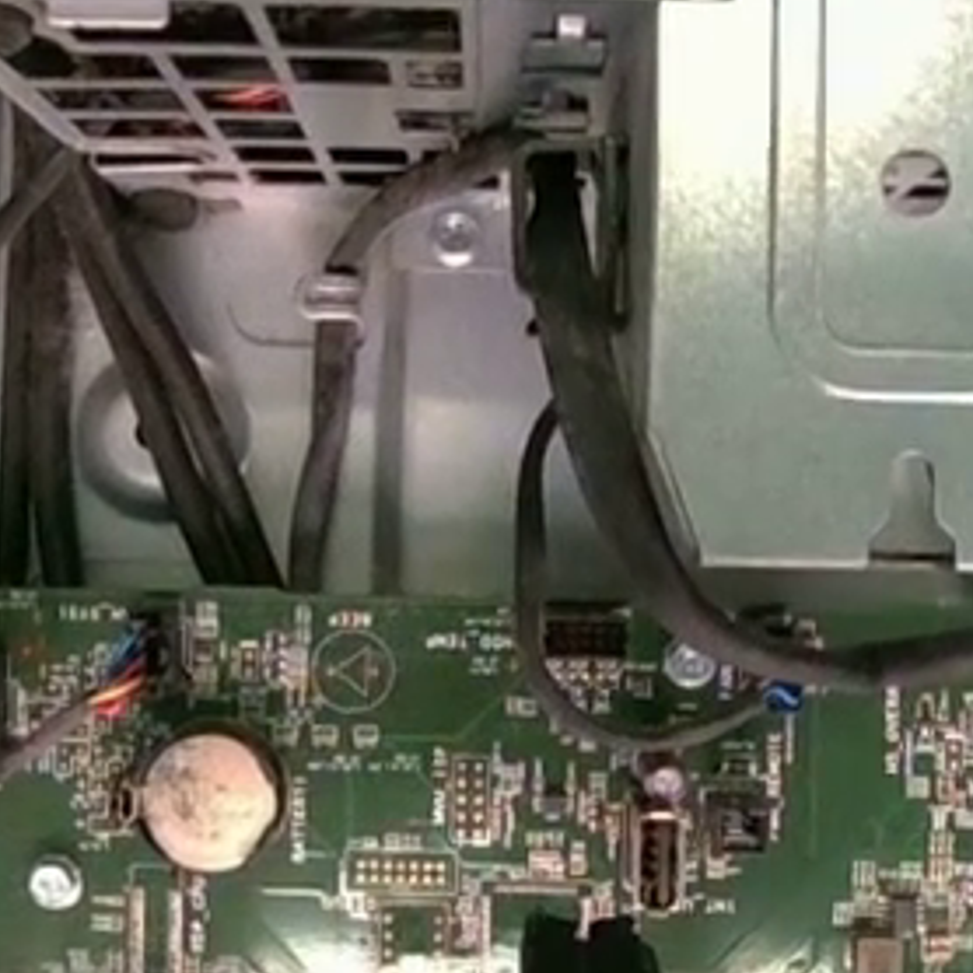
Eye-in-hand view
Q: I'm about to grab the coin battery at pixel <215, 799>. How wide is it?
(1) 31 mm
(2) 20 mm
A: 2
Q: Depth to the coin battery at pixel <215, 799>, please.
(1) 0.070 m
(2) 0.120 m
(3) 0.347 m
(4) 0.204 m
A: 4
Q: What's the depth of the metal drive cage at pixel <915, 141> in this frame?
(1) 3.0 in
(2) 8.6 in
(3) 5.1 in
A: 3
